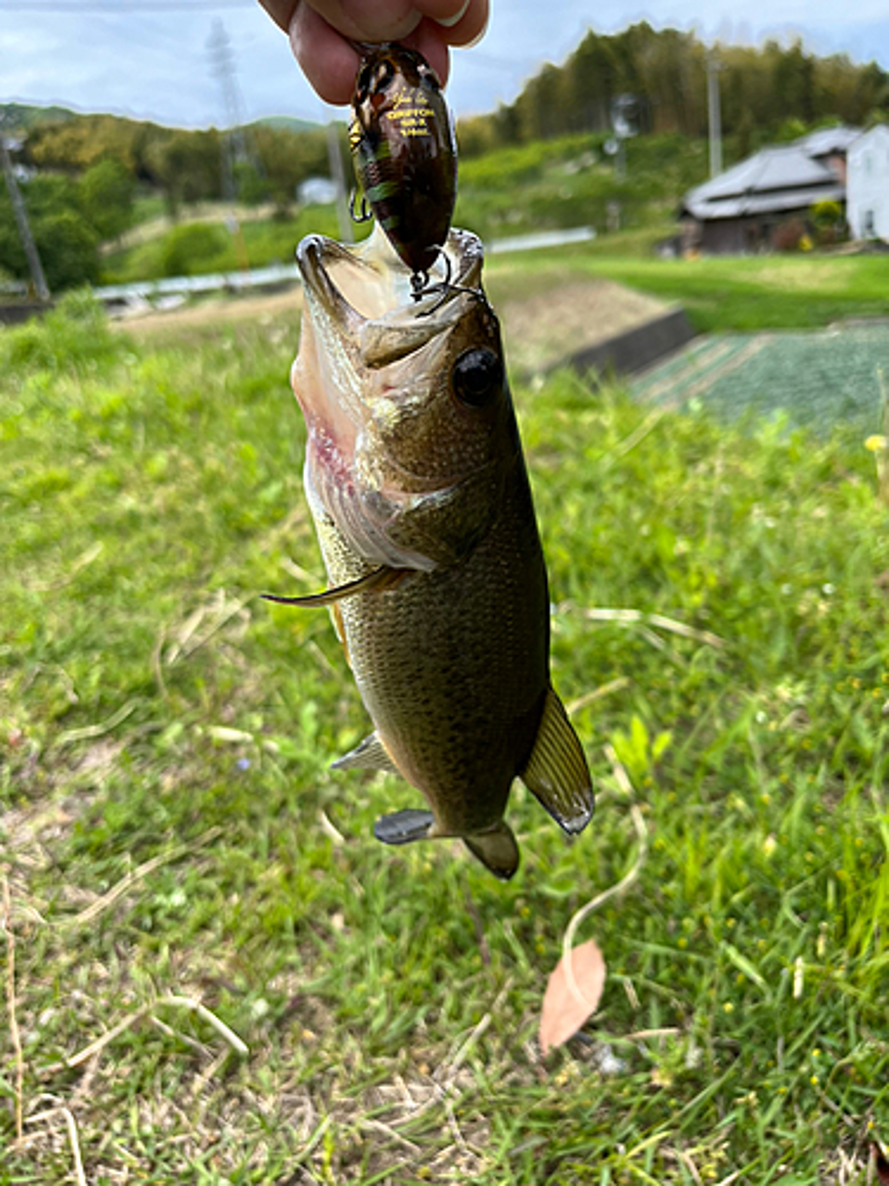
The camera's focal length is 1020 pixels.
Guess how far the fishing lure is from the lens.
approx. 21.8 cm
Guess how far the point at (399, 79) is from the lens.
approx. 22.1 cm
Guess how far the point at (491, 603) is from the lens.
approx. 25.6 cm
Guess how far the point at (536, 741) is from the lens.
approx. 27.1 cm
Guess how far the point at (389, 430) is from the lens.
approx. 24.6 cm
